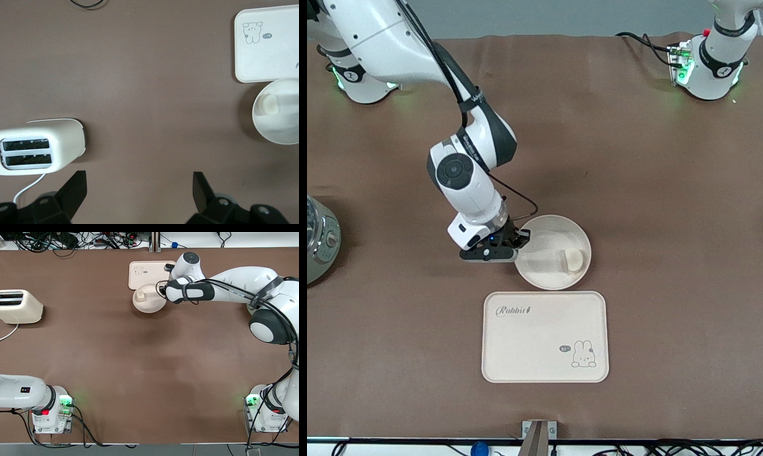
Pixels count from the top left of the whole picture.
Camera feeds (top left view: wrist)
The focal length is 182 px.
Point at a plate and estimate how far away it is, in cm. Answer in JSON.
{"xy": [280, 135], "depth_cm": 58.1}
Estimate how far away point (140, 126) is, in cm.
61.7
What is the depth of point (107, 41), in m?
0.588
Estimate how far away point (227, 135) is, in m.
0.605
